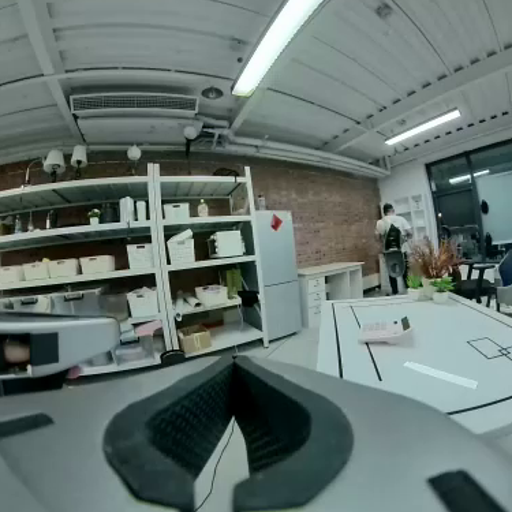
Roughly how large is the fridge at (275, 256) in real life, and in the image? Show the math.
Real size ≈ 145.4 cm
Edge pixels: (271, 211), (283, 336)
Size in the image = √((283 − 271)² + (336 − 211)²) = 126 px
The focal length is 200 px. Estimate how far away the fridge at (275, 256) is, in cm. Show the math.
Distance from the camera = focal length × real size ÷ size in the image = 200 × 145.4 ÷ 126 = 230.8 cm
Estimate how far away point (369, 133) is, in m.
2.545
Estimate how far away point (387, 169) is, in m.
3.688
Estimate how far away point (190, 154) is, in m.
2.581
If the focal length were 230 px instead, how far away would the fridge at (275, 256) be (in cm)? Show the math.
Distance from the camera = focal length × real size ÷ size in the image = 230 × 145.4 ÷ 126 = 265.4 cm
